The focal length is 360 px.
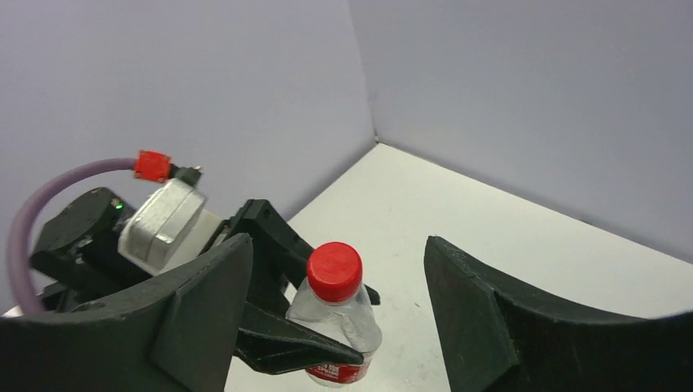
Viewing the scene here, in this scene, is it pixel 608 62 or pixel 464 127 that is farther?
pixel 464 127

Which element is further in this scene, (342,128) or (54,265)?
(342,128)

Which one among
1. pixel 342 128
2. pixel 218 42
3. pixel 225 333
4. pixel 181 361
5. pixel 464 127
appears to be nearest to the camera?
pixel 181 361

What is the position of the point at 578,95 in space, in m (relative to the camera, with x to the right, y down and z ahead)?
(0.388, -0.164, 0.578)

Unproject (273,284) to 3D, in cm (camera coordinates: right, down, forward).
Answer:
(-5.6, 7.1, 28.4)

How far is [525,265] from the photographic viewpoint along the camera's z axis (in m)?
0.68

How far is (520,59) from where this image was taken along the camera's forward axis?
60.7cm

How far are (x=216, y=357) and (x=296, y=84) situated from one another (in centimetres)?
73.9

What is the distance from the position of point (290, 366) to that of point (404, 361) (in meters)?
0.40

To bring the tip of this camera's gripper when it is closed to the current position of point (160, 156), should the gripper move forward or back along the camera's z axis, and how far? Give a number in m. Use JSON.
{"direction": "forward", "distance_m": 0.070}

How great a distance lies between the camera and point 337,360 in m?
0.25

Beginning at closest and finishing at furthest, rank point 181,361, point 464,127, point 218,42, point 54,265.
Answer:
point 181,361 < point 54,265 < point 218,42 < point 464,127

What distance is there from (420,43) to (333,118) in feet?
0.91

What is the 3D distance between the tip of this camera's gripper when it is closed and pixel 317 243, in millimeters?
691

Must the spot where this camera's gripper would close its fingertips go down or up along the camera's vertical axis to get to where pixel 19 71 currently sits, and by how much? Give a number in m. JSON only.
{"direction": "up", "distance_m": 0.182}

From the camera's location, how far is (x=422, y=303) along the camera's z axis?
2.210 ft

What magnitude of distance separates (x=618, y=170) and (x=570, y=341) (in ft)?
2.34

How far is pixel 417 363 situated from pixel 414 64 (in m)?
0.60

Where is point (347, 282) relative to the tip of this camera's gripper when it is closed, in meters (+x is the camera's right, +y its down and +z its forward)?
(0.005, 0.030, 0.049)

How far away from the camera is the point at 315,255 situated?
208mm

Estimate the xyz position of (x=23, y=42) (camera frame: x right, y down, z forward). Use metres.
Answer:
(-0.414, -0.198, 0.453)

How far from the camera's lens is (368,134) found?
1022 millimetres

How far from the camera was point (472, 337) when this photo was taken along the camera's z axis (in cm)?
9.3

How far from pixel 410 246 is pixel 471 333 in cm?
69.2

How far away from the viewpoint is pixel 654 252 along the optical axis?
64.1 centimetres

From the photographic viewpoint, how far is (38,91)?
481 mm

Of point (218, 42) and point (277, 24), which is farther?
point (277, 24)
